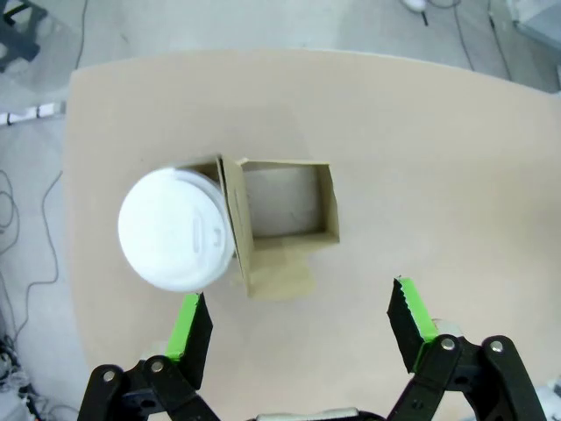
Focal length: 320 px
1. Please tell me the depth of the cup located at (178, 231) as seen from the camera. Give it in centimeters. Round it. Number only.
22
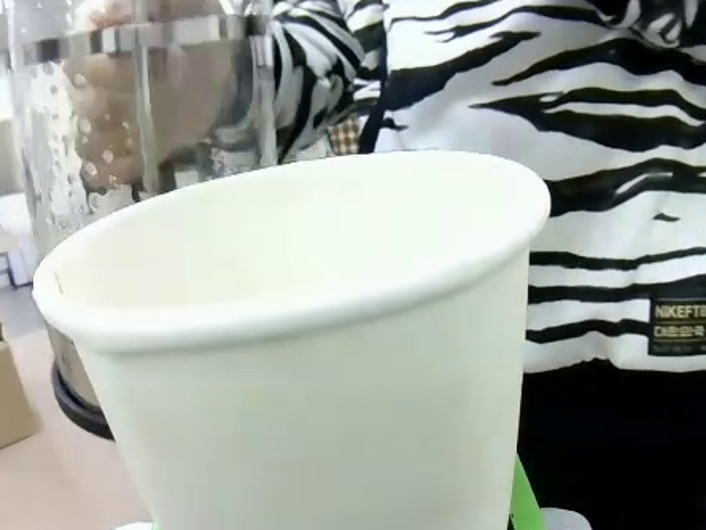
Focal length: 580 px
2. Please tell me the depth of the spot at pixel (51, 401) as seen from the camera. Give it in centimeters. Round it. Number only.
52
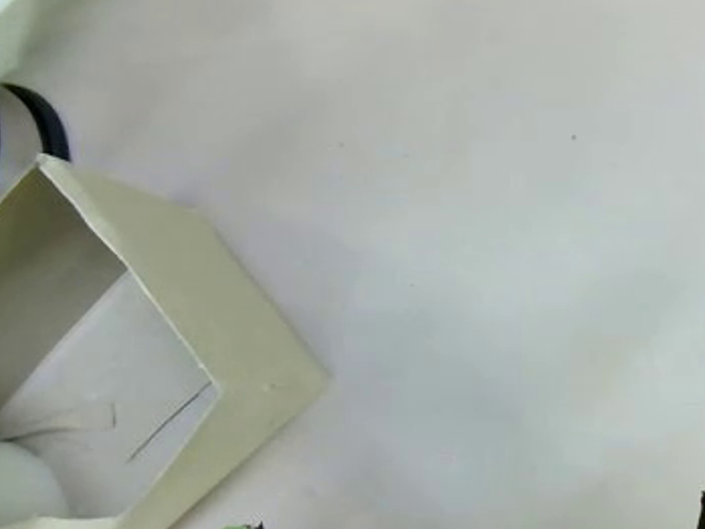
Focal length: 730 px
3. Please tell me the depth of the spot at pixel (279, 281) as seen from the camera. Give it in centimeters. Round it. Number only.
26
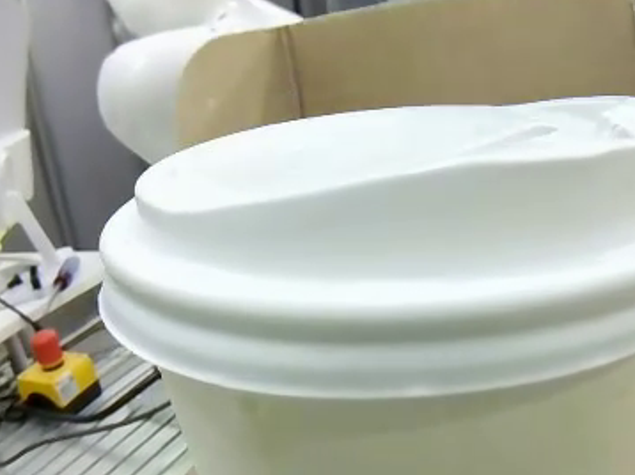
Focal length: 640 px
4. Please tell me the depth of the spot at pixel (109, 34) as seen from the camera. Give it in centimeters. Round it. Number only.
390
